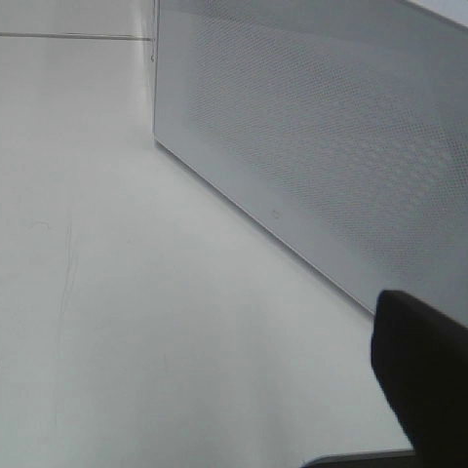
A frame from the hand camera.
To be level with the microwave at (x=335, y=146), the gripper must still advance 0.239 m.
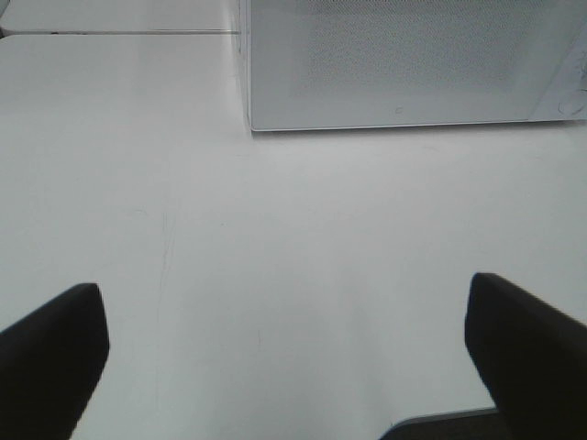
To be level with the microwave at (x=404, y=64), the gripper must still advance 0.392 m.
